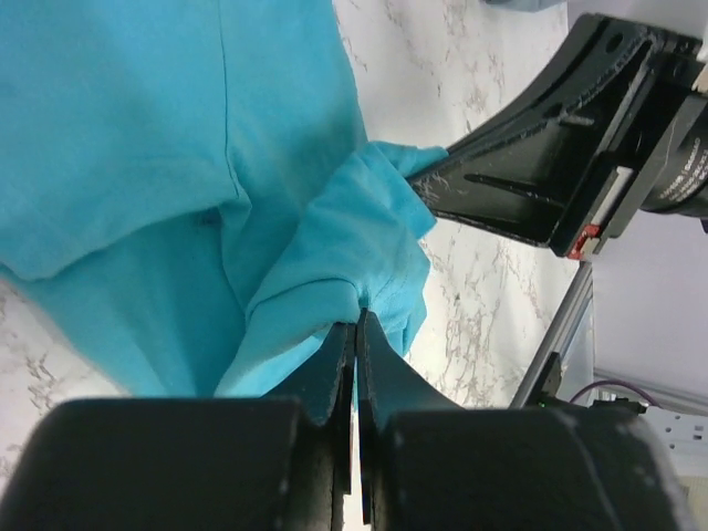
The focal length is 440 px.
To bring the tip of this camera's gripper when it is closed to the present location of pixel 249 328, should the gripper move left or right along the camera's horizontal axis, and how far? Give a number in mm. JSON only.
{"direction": "left", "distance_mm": 41}

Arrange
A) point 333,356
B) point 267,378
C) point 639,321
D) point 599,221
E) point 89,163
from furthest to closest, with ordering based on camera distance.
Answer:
point 639,321 > point 599,221 > point 267,378 > point 89,163 > point 333,356

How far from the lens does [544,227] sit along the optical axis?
0.22 m

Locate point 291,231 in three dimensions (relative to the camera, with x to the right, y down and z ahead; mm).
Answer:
(-33, -17, 208)

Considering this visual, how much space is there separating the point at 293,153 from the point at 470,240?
0.23 metres

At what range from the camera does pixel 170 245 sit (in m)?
0.18

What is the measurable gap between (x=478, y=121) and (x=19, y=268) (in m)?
0.35

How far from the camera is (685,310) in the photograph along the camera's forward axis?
2.351 ft

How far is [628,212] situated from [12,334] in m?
0.25

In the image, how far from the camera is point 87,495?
0.03 m

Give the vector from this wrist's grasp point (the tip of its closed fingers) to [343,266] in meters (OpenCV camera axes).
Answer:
(-0.004, -0.019, 0.008)

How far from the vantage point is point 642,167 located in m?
0.18

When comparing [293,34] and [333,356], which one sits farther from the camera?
[293,34]

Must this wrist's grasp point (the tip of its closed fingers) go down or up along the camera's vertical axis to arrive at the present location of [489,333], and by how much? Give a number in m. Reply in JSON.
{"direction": "down", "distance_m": 0.052}

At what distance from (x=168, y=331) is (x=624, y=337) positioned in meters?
0.87

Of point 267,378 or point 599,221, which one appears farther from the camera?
point 599,221

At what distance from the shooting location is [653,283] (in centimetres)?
72.5

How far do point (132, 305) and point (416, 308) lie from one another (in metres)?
0.12

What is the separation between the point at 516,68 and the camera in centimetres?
42.3

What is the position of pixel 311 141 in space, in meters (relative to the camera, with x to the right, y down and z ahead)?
(-0.025, -0.065, 0.223)

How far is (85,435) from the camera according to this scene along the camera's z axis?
0.03m

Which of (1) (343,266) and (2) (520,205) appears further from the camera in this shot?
(2) (520,205)

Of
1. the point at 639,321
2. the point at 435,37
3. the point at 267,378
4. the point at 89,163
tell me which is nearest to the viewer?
the point at 89,163

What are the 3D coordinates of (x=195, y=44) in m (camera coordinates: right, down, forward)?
(-0.065, -0.088, 0.170)

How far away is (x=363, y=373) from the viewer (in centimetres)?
9.2

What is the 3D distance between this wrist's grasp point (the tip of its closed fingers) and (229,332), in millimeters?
79
